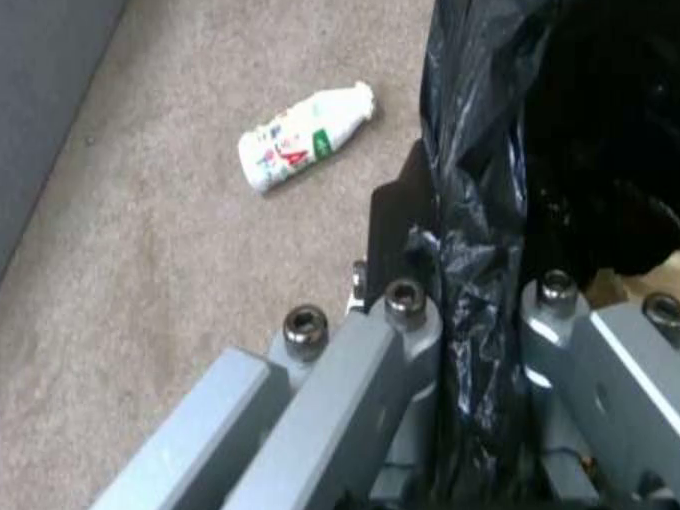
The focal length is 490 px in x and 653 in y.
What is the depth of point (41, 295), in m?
0.525
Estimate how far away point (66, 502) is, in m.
0.427
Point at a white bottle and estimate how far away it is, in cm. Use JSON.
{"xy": [311, 131], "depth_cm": 50.1}
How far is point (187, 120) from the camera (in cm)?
59.9
